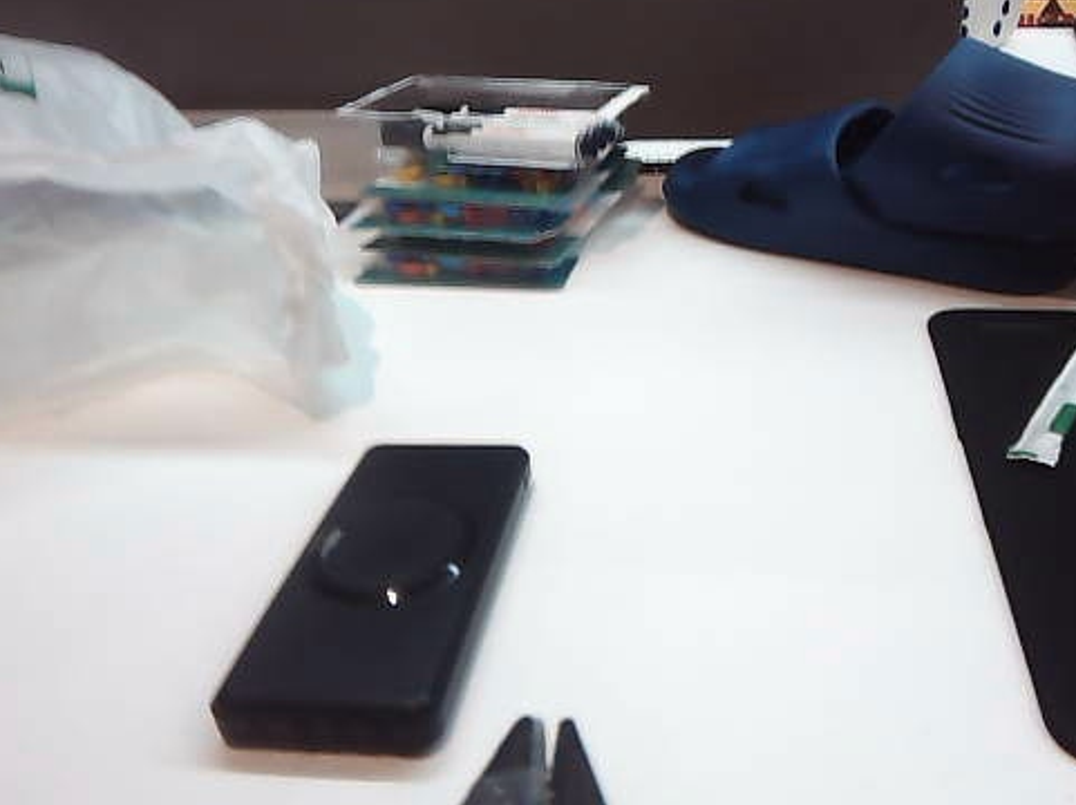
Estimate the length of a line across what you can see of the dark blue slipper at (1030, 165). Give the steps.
Real span ≈ 9.6 cm
Opposite edges: (1007, 237), (1060, 74)
Span in pixels = √((1060 − 1007)² + (237 − 74)²) = 171 px
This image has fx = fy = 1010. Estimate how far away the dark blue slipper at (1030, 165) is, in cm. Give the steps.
Depth = focal length × real span / span in pixels = 1010 × 9.6 / 171 = 56.7 cm
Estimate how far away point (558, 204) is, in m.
0.602
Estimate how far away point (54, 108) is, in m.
0.541
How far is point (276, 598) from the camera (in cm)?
33.5
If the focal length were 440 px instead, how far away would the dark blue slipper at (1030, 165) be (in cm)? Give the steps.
Depth = focal length × real span / span in pixels = 440 × 9.6 / 171 = 24.7 cm
